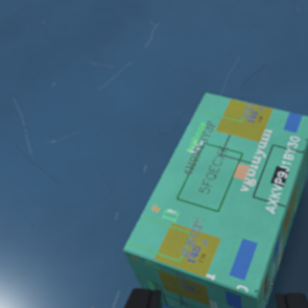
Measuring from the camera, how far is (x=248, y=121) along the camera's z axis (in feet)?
0.82

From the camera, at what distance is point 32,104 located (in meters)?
0.37

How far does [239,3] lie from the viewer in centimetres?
41.0

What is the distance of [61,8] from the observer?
0.45 meters

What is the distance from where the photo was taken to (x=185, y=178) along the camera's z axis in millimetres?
234

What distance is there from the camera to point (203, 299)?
226 mm

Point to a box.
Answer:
[224,212]
